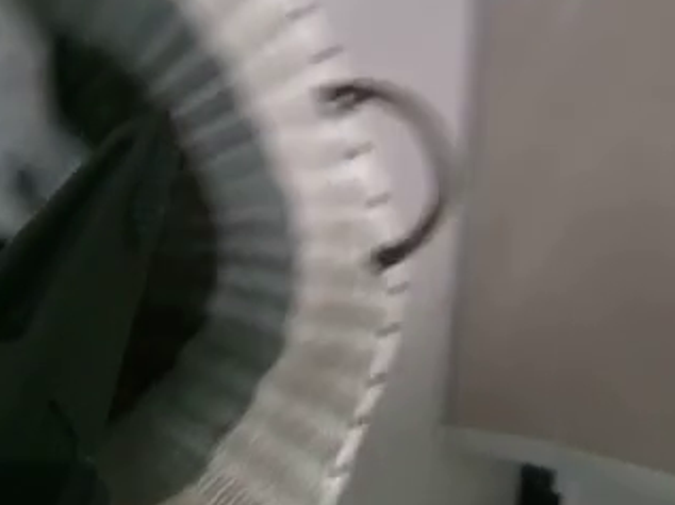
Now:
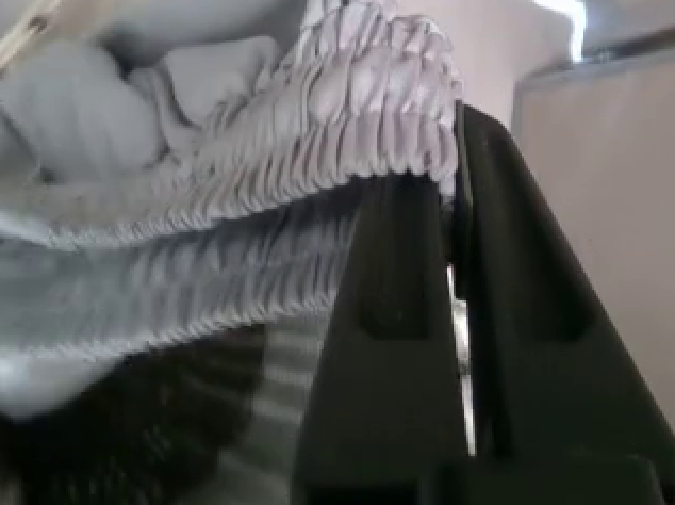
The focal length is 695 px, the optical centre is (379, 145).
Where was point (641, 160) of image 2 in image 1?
[600, 59]
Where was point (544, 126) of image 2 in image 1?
[503, 29]
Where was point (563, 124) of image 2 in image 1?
[523, 25]
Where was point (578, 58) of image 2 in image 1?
out of view
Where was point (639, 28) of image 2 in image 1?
out of view
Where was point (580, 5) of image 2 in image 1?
out of view
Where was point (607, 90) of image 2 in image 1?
out of view
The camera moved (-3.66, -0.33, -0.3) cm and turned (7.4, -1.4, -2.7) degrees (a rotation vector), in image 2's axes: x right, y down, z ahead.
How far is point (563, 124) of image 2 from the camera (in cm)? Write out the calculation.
Match in image 1: (523, 25)
Lens distortion: small
With the camera's turn undone = (523, 25) rotated by (-7.4, 1.4, 2.7) degrees = (542, 123)
Parallax in x = 542 - 563 = -21 px
Pixels from centre = 542 - 379 = 163 px
Depth = (focal length * move right - pixels from centre * move ahead) / parallax = (695 * (-3.66) - 163 * (-0.3)) / (-21) = (-2543.7 - (-48.9)) / (-21) = -2494.8 / (-21) = 118.8 cm
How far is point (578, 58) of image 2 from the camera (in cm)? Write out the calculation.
Match in image 1: out of view, so can't triangulate
Depth ≈ 140.5 cm
